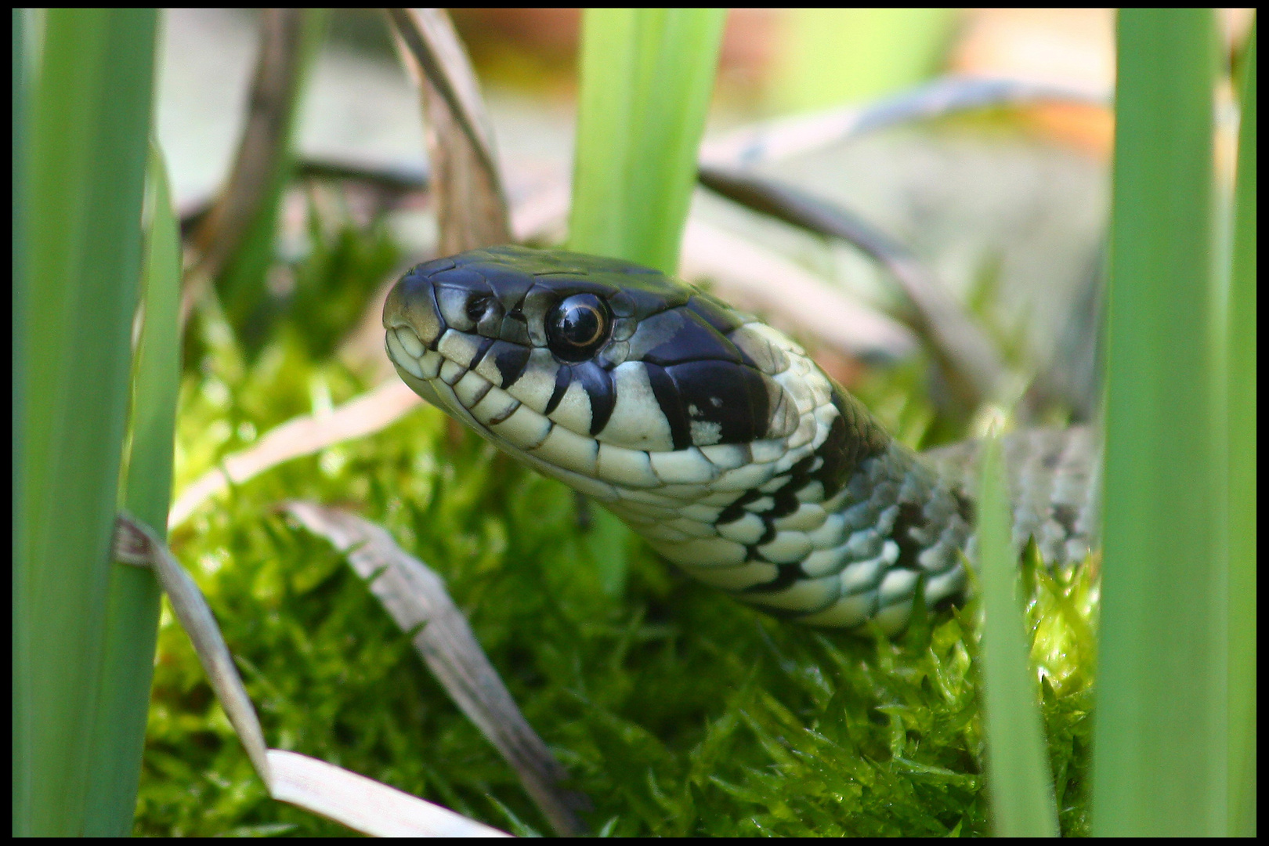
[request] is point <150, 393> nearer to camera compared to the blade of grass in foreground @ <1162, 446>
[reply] No
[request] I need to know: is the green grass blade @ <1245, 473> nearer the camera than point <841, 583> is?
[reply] Yes
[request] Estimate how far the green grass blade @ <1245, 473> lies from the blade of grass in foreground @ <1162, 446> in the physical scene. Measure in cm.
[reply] Roughly 1.2 cm in a straight line.
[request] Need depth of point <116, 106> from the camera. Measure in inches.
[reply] I'd estimate 4.2 in.
